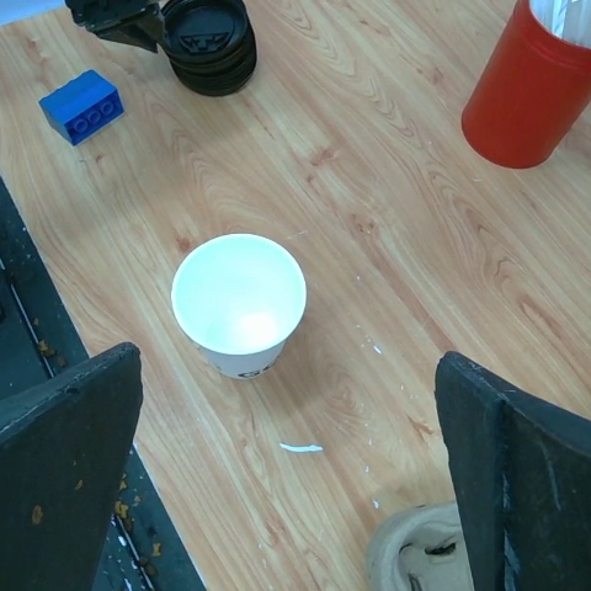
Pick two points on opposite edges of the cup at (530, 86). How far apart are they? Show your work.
Real span ~ 9.9 cm
Edges: (487, 65), (582, 112)
Span in pixels = sqrt((582 - 487)**2 + (112 - 65)**2) = 106 px
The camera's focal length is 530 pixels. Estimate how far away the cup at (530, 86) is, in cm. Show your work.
Depth = focal length * real span / span in pixels = 530 * 9.9 / 106 = 49.5 cm
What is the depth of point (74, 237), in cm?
48.0
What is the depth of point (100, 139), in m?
0.53
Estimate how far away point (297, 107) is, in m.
0.57
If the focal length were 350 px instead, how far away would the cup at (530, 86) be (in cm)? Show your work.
Depth = focal length * real span / span in pixels = 350 * 9.9 / 106 = 32.7 cm
